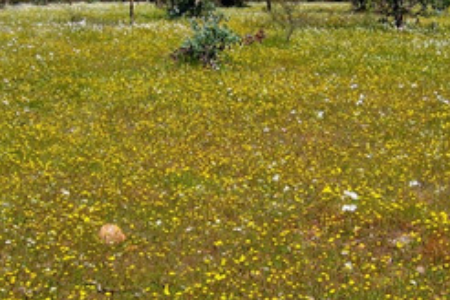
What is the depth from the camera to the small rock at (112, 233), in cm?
849.2
